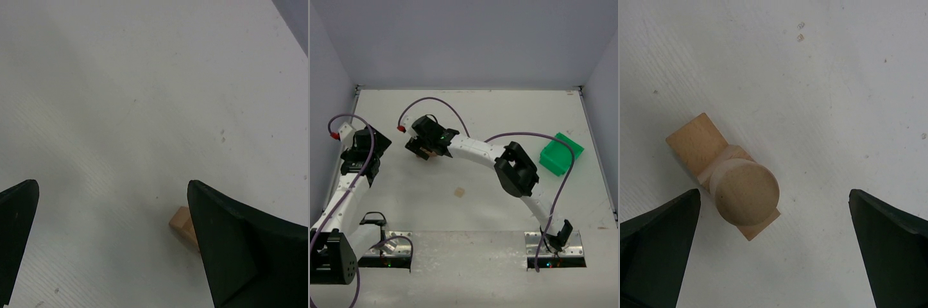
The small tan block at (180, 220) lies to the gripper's right.
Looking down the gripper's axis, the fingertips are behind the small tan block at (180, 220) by 6.2 cm.
